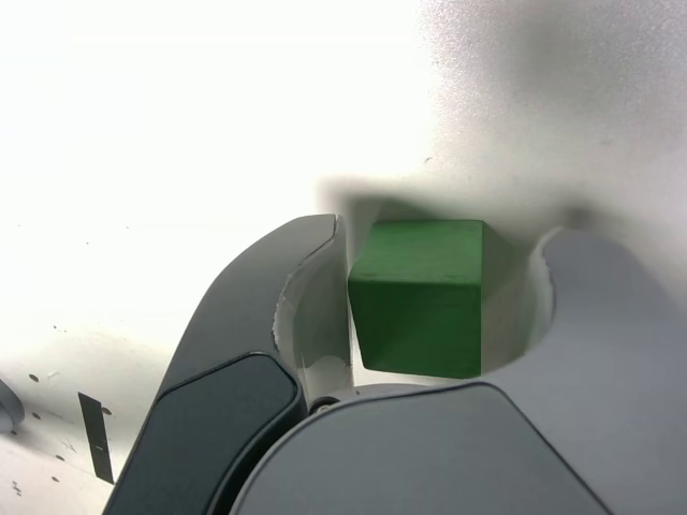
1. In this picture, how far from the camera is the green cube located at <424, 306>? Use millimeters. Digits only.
124
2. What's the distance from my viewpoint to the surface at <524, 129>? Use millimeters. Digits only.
129
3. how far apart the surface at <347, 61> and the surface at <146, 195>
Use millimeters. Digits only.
112
